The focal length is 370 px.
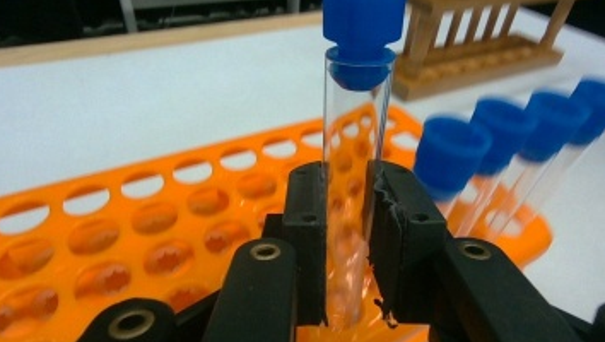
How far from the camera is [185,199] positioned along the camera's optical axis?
16.0 centimetres

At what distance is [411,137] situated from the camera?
0.218 m

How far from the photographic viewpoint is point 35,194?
0.514 feet

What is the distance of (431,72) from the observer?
35.3 cm

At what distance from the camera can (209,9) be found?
2.117m

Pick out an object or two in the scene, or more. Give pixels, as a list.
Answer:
- clear blue-capped tube (359, 139)

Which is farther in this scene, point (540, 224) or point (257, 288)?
point (540, 224)

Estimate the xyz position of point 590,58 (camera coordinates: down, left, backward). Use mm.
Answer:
(-140, -360, -454)

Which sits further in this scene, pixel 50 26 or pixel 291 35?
pixel 50 26

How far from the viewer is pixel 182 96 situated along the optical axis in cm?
31.8

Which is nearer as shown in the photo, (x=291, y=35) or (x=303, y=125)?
(x=303, y=125)

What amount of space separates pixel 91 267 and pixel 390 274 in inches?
4.30

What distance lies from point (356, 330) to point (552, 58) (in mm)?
452

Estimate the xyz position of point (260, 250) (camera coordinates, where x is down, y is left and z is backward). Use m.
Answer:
(0.016, 0.008, -0.072)

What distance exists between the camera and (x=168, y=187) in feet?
0.540

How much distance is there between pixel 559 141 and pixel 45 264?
17.8 centimetres

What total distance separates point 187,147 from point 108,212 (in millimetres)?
120

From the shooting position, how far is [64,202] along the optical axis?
15.6 centimetres
